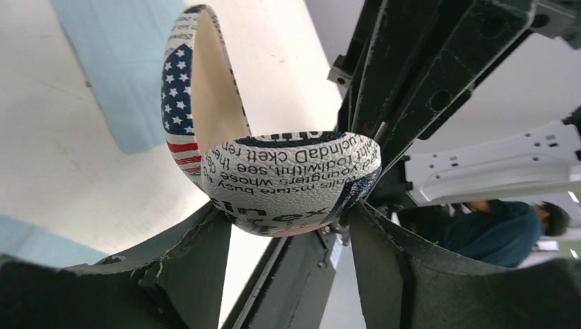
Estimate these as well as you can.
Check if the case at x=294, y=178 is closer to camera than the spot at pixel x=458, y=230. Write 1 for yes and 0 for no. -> 1
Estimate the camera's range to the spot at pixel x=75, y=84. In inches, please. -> 8.2 in
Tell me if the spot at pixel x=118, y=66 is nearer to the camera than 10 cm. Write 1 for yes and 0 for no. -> 0
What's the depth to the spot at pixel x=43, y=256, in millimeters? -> 175 mm
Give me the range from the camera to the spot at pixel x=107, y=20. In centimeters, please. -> 23.6 cm
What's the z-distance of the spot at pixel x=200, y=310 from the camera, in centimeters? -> 9.5 cm
